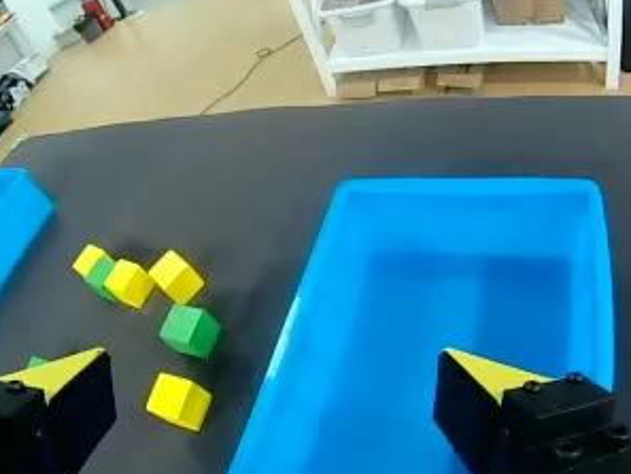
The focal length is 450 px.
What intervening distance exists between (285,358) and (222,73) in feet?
7.146

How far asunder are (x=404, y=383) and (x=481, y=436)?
179mm

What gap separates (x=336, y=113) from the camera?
46.7cm

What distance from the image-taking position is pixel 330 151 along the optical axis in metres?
0.434

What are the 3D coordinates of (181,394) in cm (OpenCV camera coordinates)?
(-9.0, 10.9, 28.6)

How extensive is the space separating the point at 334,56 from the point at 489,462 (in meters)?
1.707

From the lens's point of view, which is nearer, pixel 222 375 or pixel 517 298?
pixel 517 298

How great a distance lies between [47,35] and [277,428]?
5240mm

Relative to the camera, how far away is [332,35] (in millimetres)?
1700

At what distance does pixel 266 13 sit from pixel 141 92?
89.1cm

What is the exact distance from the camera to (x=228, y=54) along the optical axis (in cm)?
227.8

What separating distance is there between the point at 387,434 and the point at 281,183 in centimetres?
25.8

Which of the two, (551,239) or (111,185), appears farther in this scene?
(111,185)

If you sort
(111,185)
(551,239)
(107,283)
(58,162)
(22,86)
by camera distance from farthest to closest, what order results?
(22,86) > (58,162) > (111,185) > (107,283) > (551,239)

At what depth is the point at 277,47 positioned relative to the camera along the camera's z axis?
6.966 ft

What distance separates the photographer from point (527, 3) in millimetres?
1272

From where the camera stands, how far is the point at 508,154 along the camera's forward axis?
357 millimetres

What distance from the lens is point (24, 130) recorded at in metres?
2.911

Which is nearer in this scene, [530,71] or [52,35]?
[530,71]

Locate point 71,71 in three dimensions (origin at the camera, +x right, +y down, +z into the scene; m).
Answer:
(-2.124, -1.418, 3.306)

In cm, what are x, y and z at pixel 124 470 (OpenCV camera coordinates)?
(-14.4, 18.5, 29.2)

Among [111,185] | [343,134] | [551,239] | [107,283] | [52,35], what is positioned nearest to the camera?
[551,239]

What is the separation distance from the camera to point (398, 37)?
146.3 centimetres
